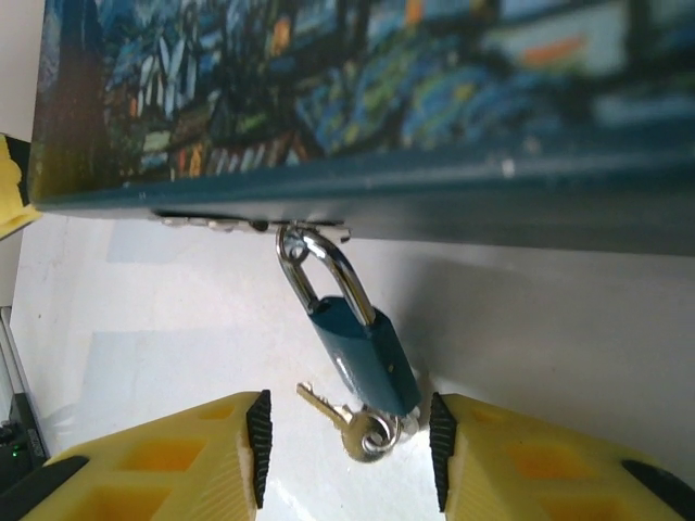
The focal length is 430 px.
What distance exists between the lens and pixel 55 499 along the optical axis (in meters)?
0.06

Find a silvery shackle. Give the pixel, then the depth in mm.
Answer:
(353,291), 91 mm

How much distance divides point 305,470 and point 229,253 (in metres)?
0.09

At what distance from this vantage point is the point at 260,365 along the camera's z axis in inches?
6.43

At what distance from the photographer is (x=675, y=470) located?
7.5cm

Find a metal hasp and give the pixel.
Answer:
[250,223]

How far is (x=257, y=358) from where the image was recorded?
0.17 meters

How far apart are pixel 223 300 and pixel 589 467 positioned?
0.503 ft

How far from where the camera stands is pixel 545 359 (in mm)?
91

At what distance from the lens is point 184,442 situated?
7.2 centimetres

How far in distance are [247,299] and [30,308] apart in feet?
1.45

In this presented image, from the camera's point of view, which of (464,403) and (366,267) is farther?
(366,267)

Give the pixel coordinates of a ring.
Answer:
(392, 436)

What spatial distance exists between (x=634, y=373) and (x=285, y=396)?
108 millimetres

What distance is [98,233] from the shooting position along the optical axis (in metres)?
0.32

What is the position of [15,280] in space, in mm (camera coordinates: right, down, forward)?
(-467, 28, 598)

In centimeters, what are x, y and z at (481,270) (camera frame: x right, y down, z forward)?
(3.3, 0.2, 10.3)

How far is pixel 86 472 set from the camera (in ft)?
0.20

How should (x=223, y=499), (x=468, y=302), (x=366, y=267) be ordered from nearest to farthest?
(x=223, y=499), (x=468, y=302), (x=366, y=267)
